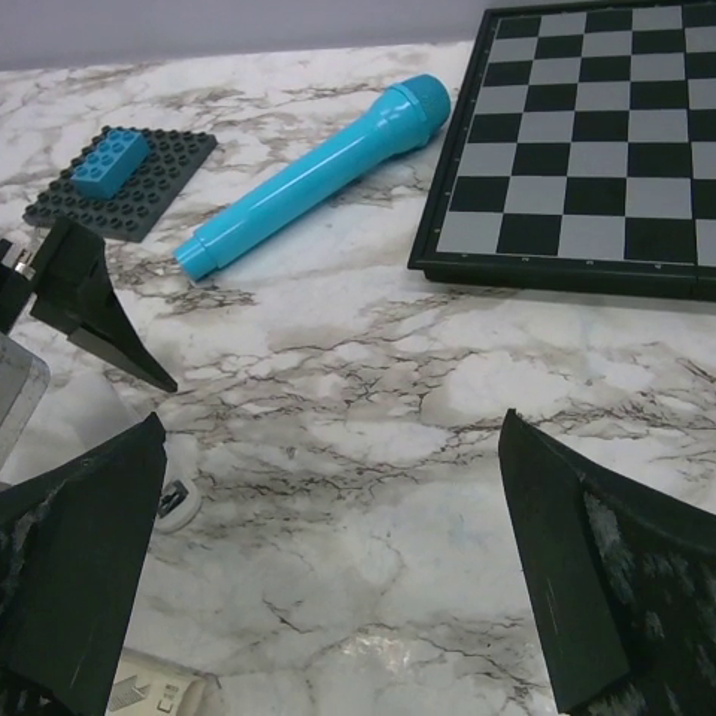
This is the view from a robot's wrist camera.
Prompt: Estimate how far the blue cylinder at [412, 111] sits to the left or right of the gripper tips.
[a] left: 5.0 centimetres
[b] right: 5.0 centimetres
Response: b

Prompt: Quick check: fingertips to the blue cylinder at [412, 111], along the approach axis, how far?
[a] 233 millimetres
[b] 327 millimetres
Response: b

